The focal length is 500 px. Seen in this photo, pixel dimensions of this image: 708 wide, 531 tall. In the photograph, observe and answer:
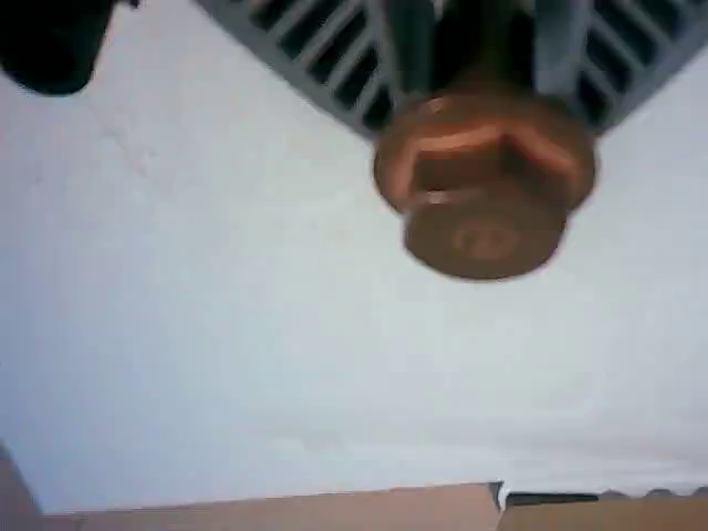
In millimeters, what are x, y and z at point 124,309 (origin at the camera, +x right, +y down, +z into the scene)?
(-115, 27, 268)

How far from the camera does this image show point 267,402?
0.898 feet

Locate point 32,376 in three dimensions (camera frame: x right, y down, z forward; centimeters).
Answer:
(-14.9, 5.7, 24.4)

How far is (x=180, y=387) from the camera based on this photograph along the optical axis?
0.26 metres

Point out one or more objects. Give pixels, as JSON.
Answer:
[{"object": "copper bolt", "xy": [483, 183]}]

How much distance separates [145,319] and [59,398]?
5.4 cm

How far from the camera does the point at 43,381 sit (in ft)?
0.80

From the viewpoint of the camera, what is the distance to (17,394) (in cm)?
23.9

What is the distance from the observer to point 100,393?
25.0 centimetres

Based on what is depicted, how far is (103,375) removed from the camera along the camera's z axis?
0.25 m

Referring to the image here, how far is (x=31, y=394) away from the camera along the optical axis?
9.49 inches

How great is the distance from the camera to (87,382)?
0.822 feet

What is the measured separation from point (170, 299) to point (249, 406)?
0.07 meters
